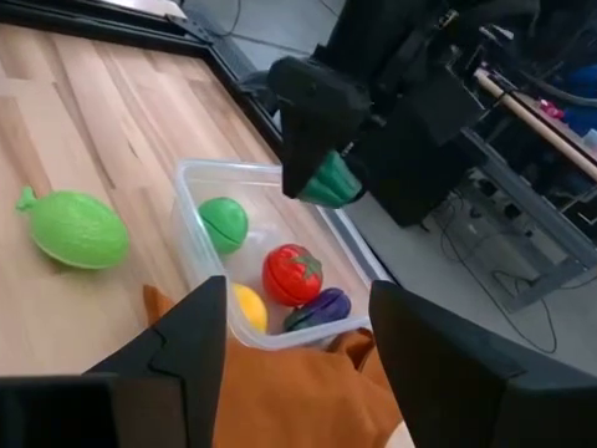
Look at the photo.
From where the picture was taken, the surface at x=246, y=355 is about 246 mm away.
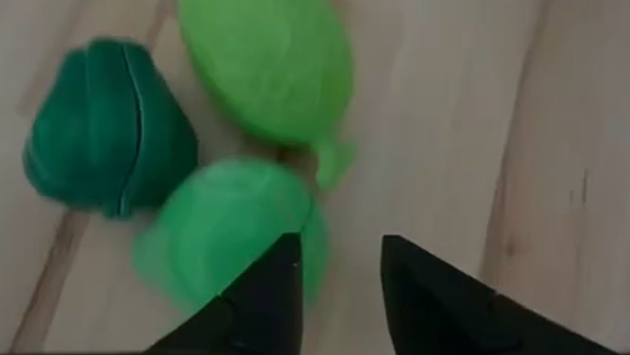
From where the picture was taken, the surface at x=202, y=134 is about 171 mm away.
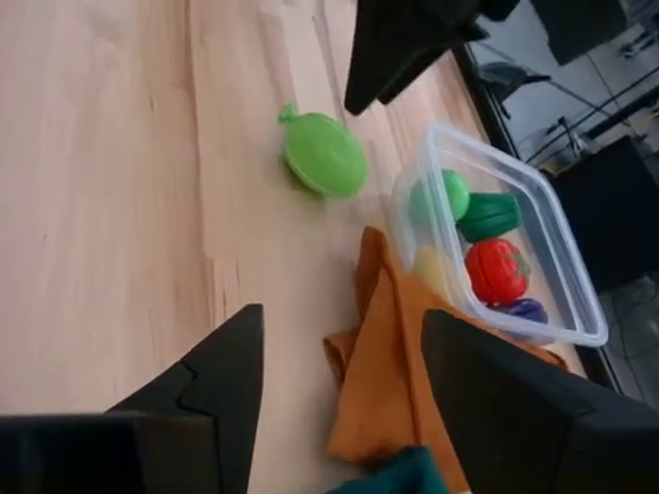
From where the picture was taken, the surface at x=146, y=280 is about 239 mm away.
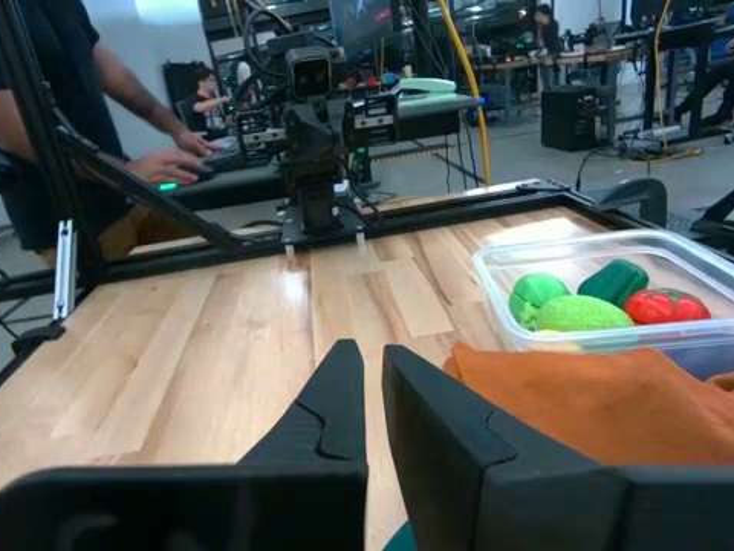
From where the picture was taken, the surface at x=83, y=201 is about 714 mm away.
